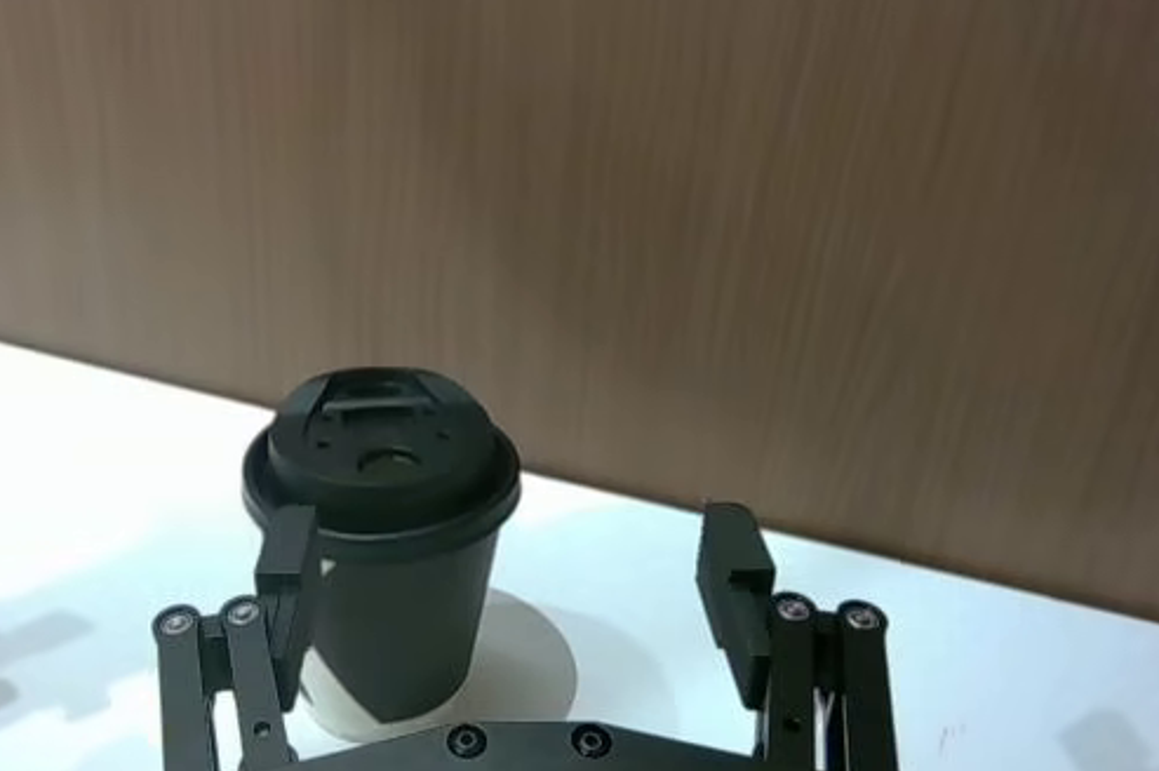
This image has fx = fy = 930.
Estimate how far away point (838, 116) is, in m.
0.363
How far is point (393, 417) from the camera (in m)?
0.306
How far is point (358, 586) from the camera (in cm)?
27.3
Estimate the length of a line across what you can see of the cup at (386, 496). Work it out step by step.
Actual span ≈ 12.0 cm
Endpoints: (349, 369), (448, 705)
Span in the image = √((448 − 349)² + (705 − 369)²) = 350 px
